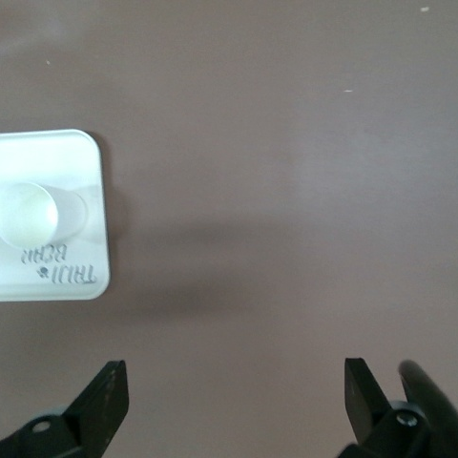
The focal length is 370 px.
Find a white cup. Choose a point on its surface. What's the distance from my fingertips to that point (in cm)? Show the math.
Where the fingertips would meet: pixel (235, 364), depth ≈ 16.4 cm
White cup: pixel (33, 215), depth ≈ 44.7 cm
Ahead = object depth − fingertip depth = 44.7 − 16.4 = 28.3 cm
Right of the fingertips ≈ -26.5 cm
Down from the fingertips ≈ -7.8 cm
Total distance = √(ahead² + right² + down²) = √(28.3² + (-26.5)² + (-7.8)²) = 39.5 cm
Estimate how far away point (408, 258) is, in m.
0.458
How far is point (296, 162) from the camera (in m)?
0.457
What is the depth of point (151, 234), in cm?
48.0
